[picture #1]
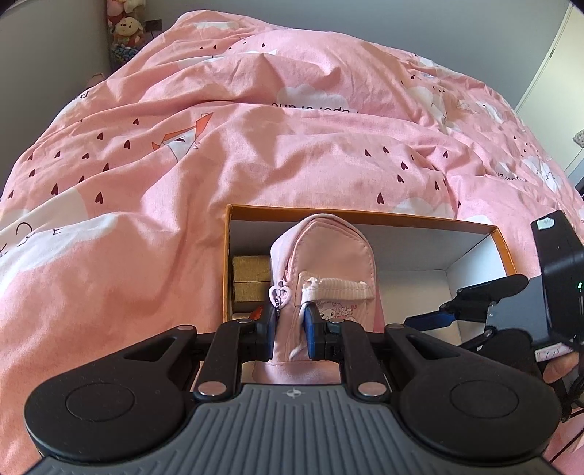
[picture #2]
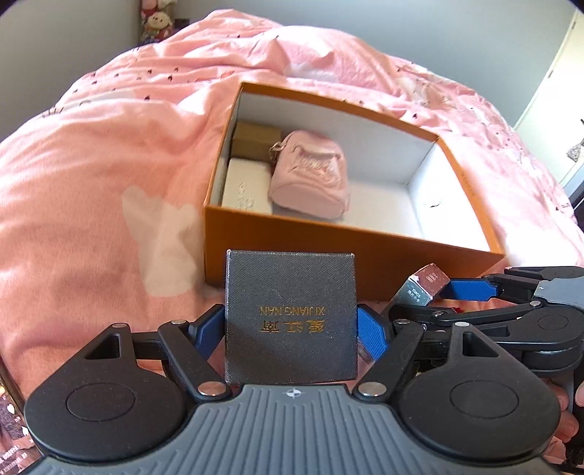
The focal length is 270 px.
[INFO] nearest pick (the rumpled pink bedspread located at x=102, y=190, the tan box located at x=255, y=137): The rumpled pink bedspread.
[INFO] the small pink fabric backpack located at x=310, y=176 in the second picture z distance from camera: 298 mm.
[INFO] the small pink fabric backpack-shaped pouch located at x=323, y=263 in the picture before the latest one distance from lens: 167 mm.
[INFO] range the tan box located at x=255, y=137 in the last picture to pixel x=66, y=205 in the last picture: 230 mm.
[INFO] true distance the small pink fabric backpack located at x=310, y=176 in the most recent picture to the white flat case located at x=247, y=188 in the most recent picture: 73 mm.
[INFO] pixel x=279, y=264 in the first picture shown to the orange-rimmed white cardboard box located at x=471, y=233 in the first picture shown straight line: 234 mm.
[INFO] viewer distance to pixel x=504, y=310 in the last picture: 118 mm.
